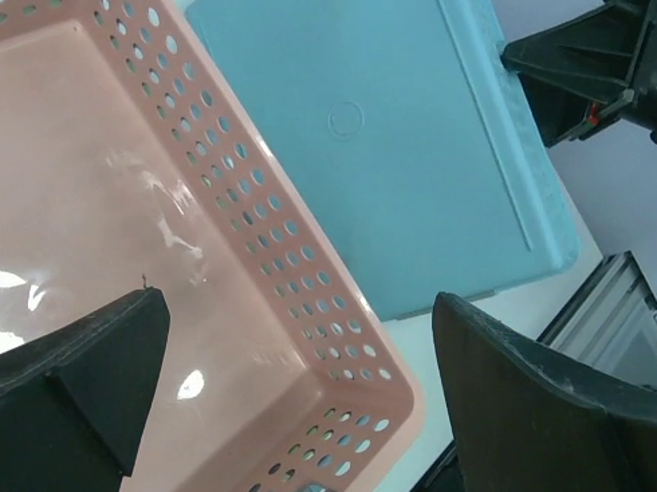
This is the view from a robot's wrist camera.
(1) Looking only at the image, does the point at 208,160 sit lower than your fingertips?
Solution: no
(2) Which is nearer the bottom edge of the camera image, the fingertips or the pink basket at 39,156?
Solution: the fingertips
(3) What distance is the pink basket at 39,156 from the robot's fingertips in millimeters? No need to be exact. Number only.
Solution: 201
